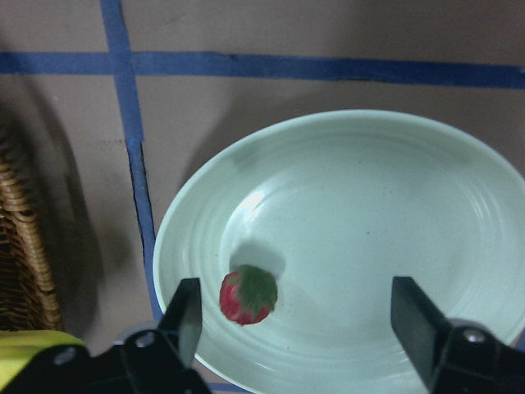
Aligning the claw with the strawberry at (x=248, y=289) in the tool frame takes 2.3 cm left and 2.2 cm down.
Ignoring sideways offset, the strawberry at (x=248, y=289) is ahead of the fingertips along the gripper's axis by 4.6 cm.
